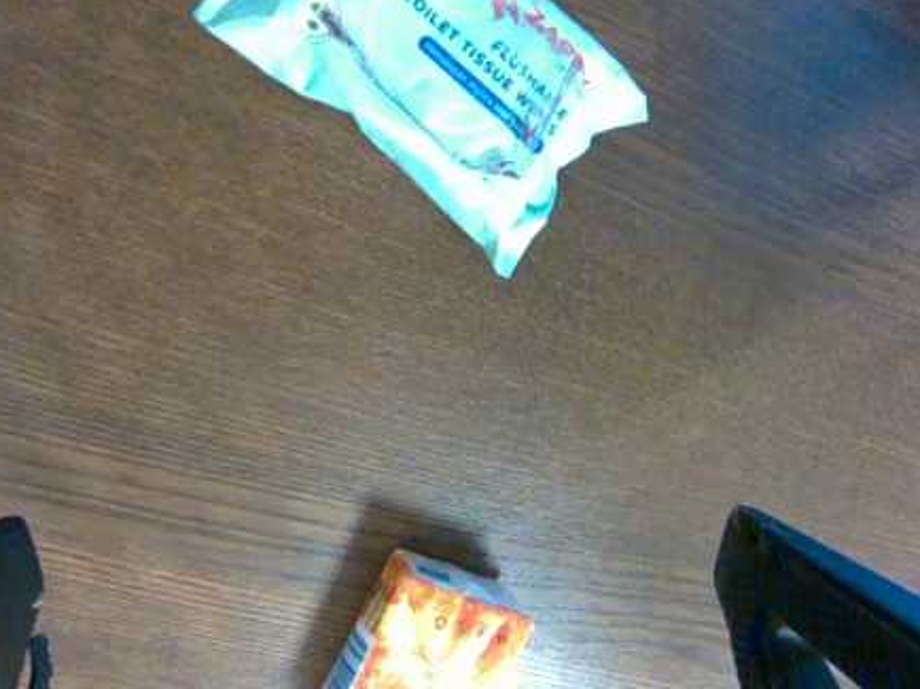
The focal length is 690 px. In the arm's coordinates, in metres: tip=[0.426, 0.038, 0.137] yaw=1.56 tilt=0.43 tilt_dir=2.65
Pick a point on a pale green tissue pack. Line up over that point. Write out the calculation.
Pale green tissue pack: at (384, 13)
Where the gripper would land: (295, 372)
Gap right in the picture: about 0.022 m
Gap up in the picture: about 0.109 m
Picture right, in the arm's axes = (cos(yaw), sin(yaw)) = (cos(1.56), sin(1.56)) = (0.011, 1.000)
Picture up, in the arm's axes = (-sin(yaw), cos(yaw)) = (-1.000, 0.011)
Move = gap right * picture right + gap up * picture up = 0.022 * (0.011, 1.000) + 0.109 * (-1.000, 0.011) = (-0.109, 0.023) m
New position = tip + move = (0.426, 0.038) + (-0.109, 0.023) = (0.317, 0.061) m
Length of the move = sqrt((-0.109)^2 + 0.023^2) = 0.111 m
Lined up to begin with (within 0.02 m)? 0.111 >= 0.02, so no
